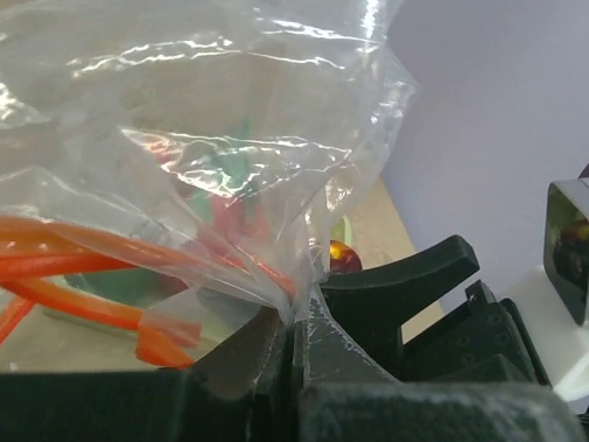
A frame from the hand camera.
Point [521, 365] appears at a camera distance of 153 mm.
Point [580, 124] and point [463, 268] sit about 591 mm from each other.
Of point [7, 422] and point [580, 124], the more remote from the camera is point [580, 124].
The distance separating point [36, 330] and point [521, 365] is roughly 373 mm.
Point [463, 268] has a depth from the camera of 188 mm.
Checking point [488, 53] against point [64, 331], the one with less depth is point [64, 331].
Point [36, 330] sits 384 mm from the camera.
